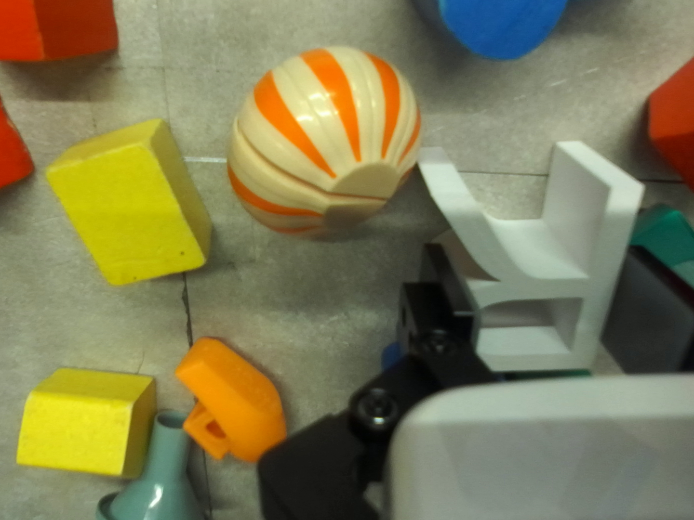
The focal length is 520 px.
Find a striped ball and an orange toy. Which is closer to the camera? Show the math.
Striped ball: pixel (326, 140), depth ≈ 12.4 cm
Orange toy: pixel (235, 400), depth ≈ 19.8 cm
Comparison: 12.4 < 19.8
Closer: striped ball
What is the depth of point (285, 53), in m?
0.16
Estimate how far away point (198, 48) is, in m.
0.16
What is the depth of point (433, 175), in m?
0.15
